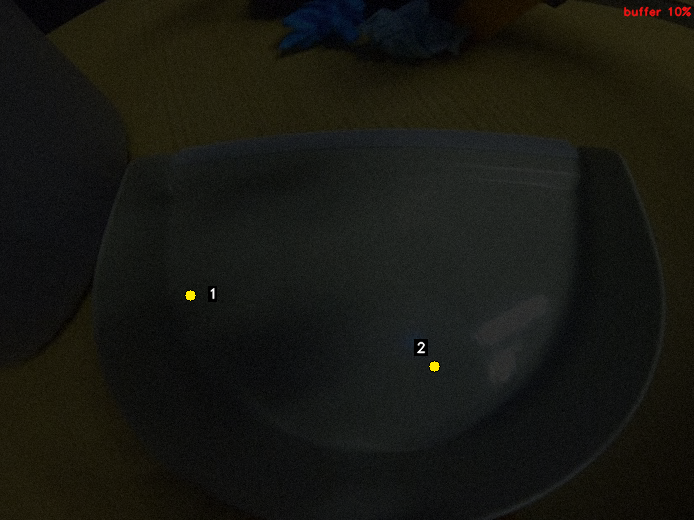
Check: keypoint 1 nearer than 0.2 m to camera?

yes

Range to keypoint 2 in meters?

approx. 0.129 m

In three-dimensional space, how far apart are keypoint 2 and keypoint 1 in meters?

approx. 0.093 m

